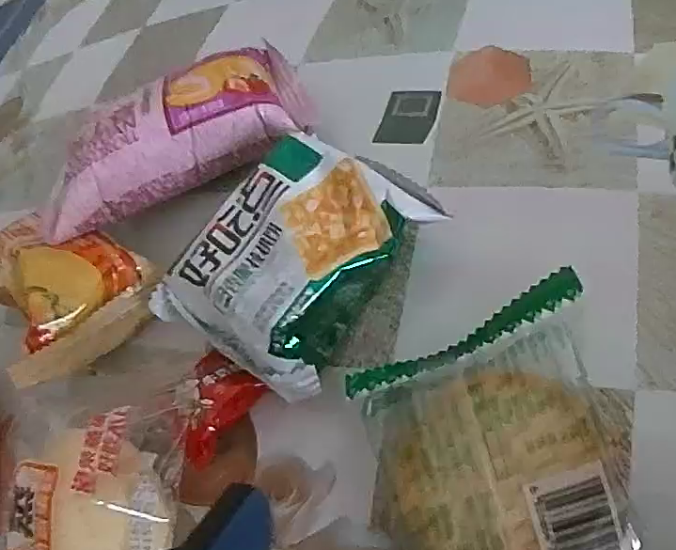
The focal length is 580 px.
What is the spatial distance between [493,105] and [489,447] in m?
0.119

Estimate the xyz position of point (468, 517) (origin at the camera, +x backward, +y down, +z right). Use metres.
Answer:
(-0.115, 0.053, 0.027)

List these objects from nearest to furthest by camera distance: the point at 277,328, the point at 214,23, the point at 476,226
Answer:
1. the point at 277,328
2. the point at 476,226
3. the point at 214,23

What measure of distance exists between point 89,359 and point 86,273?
1.10 inches

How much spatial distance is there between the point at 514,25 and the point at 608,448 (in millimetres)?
160

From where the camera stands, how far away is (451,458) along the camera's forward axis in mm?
122

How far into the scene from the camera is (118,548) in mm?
134

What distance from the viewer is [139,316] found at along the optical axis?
0.192m

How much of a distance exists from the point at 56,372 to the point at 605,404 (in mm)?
166

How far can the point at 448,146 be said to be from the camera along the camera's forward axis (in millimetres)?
186

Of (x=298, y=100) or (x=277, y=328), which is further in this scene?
(x=298, y=100)

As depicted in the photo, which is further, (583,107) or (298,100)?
(298,100)

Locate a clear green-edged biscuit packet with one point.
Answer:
[502, 479]

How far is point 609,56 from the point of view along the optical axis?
180 mm

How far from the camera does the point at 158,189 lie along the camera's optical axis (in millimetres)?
200

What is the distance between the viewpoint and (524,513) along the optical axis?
0.111 metres

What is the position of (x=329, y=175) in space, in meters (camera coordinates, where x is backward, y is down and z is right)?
(-0.164, -0.028, -0.003)

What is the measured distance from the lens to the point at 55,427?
153 mm
